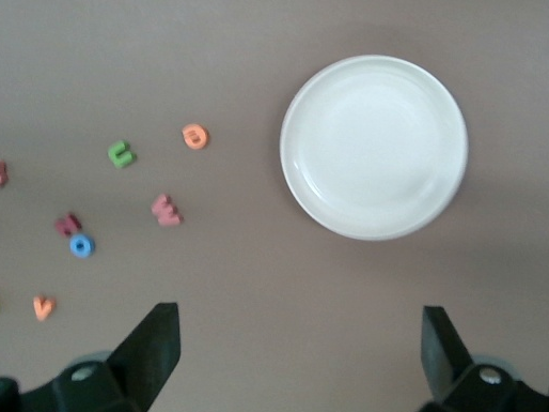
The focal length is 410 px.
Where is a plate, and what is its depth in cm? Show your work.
Position in the image: (373, 143)
Edge pixels: (280, 148), (467, 148)
Size in the image = 467 - 280 = 187 px
Actual size ≈ 20.1 cm
Distance from the camera = focal length × actual size / size in the image = 410 × 20.1 / 187 = 44.1 cm
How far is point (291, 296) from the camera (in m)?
0.504
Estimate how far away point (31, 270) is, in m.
0.510
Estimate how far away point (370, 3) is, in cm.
44.2
